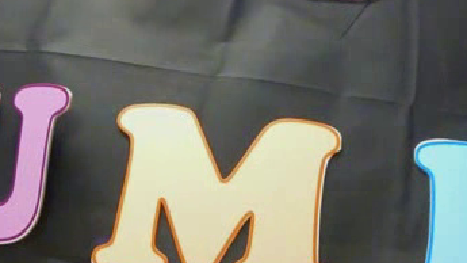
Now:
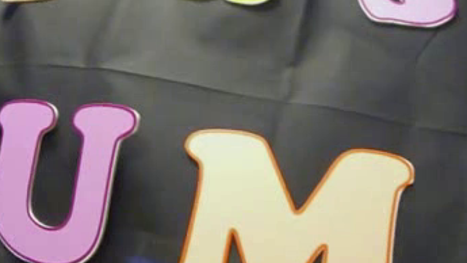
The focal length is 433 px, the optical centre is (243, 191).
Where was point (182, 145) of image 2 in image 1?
[114, 120]
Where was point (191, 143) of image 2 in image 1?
[123, 117]
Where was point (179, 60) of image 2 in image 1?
[114, 40]
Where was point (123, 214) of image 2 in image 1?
[60, 188]
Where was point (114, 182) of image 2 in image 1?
[50, 157]
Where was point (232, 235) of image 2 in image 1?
[161, 204]
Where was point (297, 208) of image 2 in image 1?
[224, 176]
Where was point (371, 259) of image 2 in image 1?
[298, 226]
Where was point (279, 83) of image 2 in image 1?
[210, 58]
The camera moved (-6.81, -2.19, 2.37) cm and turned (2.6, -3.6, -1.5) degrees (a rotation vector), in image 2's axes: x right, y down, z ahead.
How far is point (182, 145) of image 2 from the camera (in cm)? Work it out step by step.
In image 1: (114, 120)
Lens distortion: too large to triangulate
Estimated depth ≈ 66.5 cm
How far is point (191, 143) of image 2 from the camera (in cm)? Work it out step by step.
In image 1: (123, 117)
Lens distortion: too large to triangulate
Estimated depth ≈ 66.6 cm
